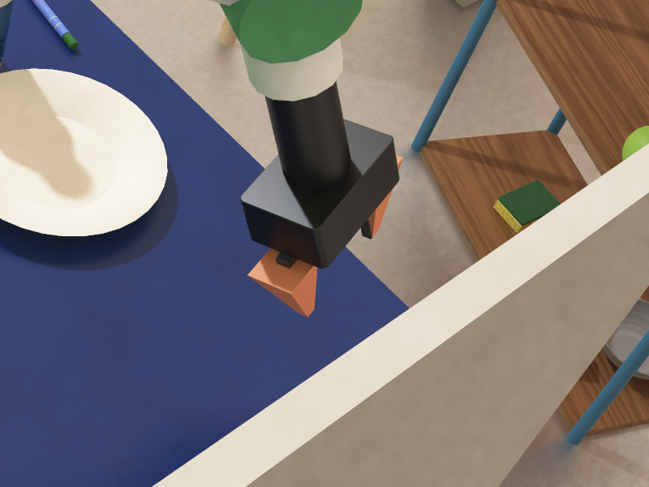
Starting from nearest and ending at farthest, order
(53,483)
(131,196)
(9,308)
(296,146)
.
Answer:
(296,146)
(53,483)
(9,308)
(131,196)

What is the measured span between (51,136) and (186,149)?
10.2 centimetres

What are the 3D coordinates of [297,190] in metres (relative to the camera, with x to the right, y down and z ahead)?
(-0.016, -0.031, 0.865)

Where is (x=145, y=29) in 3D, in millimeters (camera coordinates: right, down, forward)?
(-269, -322, 2267)

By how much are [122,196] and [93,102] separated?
8.9 centimetres

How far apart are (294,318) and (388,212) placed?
1135 mm

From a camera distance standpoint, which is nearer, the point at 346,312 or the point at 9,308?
the point at 9,308

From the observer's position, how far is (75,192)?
1.058 metres

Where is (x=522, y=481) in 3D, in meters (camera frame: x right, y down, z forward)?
(0.255, 0.306, 1.938)

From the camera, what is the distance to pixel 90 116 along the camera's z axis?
1.104 metres

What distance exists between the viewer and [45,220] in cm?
102.3

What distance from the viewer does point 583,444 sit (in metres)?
2.009

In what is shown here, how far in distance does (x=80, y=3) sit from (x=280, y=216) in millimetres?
415

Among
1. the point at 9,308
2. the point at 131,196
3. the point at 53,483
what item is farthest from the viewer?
the point at 131,196

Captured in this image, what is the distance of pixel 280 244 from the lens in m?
0.874

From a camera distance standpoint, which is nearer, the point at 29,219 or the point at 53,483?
the point at 53,483

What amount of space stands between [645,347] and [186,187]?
91.1 cm

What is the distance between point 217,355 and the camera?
101.1 cm

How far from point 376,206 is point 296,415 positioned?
335mm

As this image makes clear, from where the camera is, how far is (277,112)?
0.821m

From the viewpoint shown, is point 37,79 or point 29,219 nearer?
point 29,219

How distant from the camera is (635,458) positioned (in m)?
2.020

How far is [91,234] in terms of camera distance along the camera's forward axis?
1.022 m
